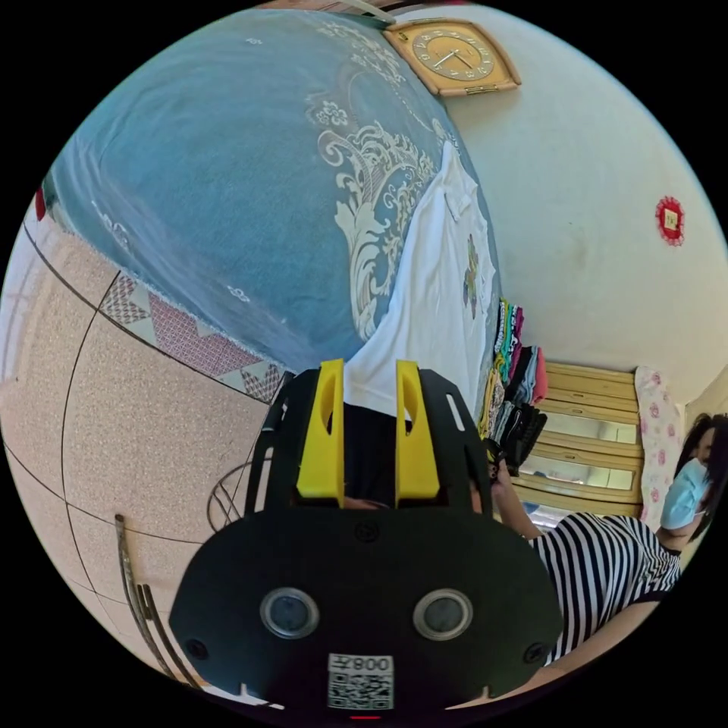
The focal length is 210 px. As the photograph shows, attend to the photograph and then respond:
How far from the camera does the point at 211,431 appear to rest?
532mm

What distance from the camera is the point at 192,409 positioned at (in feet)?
1.58

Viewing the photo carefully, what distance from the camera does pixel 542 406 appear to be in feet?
4.73

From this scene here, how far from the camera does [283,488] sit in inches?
2.38

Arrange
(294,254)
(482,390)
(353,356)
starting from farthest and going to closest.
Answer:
(482,390) > (353,356) > (294,254)

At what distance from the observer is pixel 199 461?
501 mm

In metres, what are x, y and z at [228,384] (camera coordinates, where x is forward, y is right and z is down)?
(0.561, -0.414, 0.039)

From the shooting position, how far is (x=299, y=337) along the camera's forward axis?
0.622 feet

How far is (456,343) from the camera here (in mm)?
445

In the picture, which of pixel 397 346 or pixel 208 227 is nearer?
pixel 208 227

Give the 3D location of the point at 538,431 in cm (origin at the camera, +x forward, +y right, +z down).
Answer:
(103.5, 106.0, 37.1)

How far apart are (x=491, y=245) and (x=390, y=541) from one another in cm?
111.8

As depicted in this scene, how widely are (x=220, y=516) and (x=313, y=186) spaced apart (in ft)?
3.04

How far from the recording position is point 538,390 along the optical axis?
3.932 ft

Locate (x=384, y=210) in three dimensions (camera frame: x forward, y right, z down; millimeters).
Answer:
(204, 20, -184)

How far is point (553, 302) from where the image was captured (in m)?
1.03

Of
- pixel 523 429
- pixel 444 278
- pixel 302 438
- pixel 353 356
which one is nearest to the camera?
pixel 302 438

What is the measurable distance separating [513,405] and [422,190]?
1365mm

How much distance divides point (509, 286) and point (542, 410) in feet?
3.59

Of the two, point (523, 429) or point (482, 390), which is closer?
point (482, 390)

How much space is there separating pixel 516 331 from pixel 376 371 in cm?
112.9

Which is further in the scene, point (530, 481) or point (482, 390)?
point (530, 481)

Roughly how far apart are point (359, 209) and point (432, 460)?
8.72 inches
